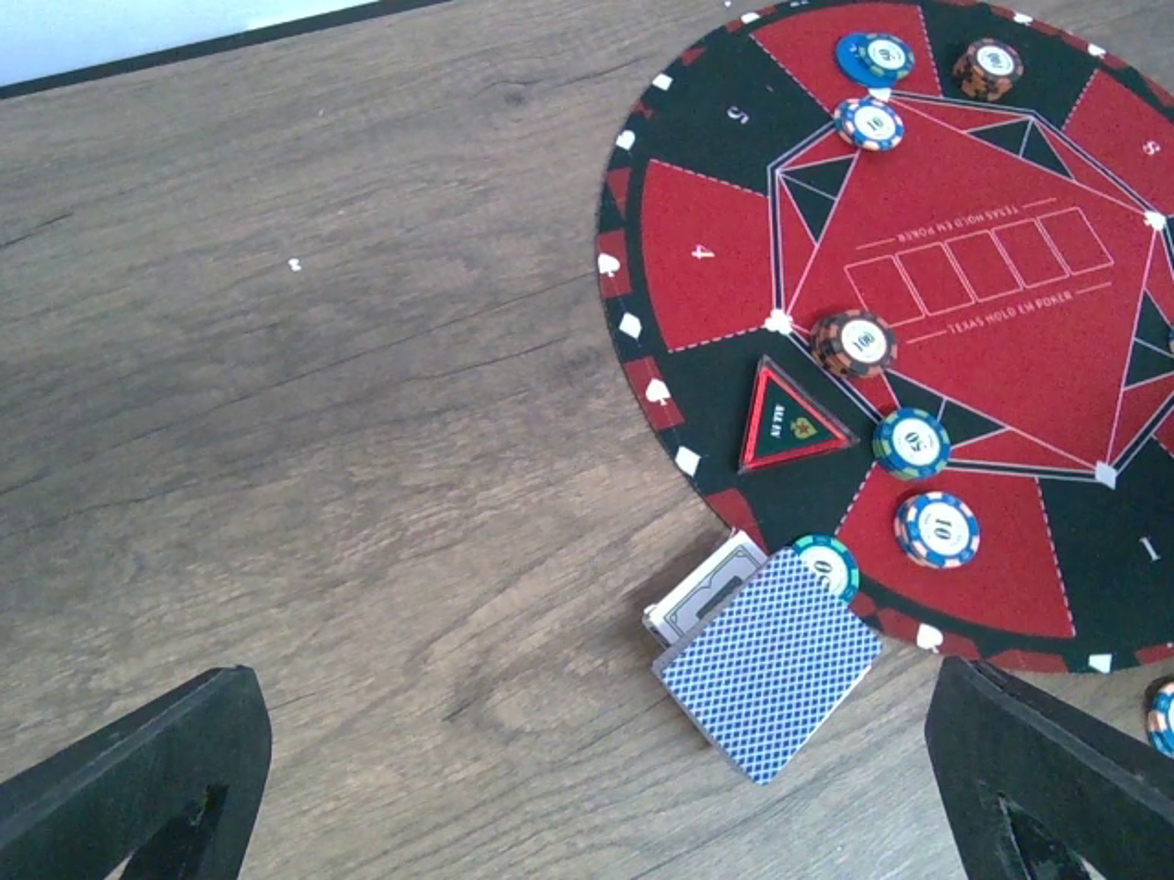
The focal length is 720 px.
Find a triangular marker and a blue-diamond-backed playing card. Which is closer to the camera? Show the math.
Triangular marker: at (789, 426), depth: about 39.1 cm
Blue-diamond-backed playing card: at (767, 664), depth: about 31.4 cm
Compare the depths: 31.4 < 39.1
Closer: blue-diamond-backed playing card
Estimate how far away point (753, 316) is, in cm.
41.7
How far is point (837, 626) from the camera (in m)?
0.32
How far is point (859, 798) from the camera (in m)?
0.34
